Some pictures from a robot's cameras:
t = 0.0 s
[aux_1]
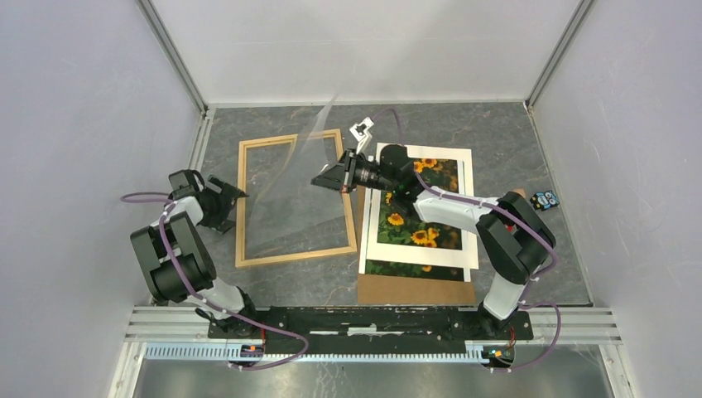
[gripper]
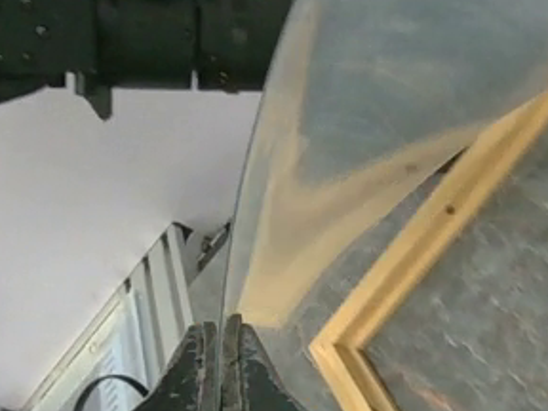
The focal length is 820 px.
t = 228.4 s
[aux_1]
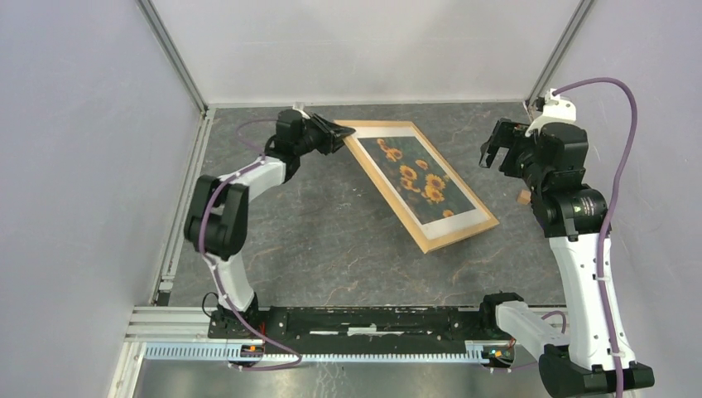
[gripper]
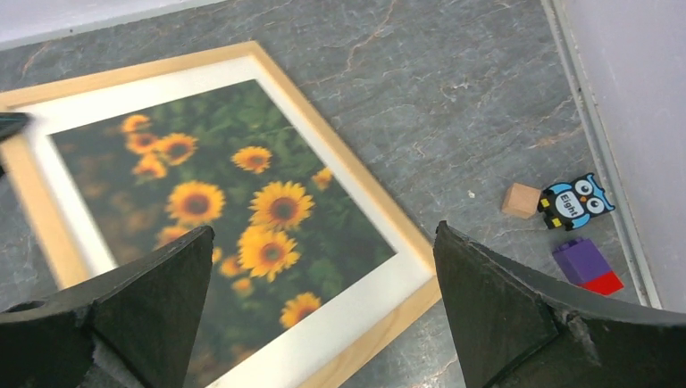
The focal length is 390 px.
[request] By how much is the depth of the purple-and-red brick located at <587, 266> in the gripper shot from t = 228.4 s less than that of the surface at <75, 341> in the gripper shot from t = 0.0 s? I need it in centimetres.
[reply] 36.7 centimeters.
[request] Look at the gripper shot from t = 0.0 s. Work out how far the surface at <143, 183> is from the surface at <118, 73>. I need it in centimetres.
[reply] 30.6 centimeters.
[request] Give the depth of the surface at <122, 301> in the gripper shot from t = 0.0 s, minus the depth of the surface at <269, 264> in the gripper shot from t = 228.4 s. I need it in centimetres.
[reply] 32.3 centimeters.
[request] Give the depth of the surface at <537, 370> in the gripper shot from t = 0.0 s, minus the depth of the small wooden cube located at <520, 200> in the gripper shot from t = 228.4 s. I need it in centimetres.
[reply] -6.9 centimeters.
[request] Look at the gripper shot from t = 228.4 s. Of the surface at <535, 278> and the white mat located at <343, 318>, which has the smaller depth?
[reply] The surface at <535, 278>.
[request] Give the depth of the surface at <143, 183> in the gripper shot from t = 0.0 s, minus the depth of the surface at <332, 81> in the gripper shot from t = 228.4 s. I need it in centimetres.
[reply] 14.9 centimeters.
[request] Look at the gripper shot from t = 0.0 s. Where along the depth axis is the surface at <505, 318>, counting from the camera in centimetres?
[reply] 40.0 centimeters.
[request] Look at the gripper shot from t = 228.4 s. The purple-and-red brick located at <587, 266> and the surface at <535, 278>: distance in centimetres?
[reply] 38.7 centimeters.
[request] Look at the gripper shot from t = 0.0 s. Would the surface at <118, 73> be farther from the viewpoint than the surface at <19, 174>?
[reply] No.
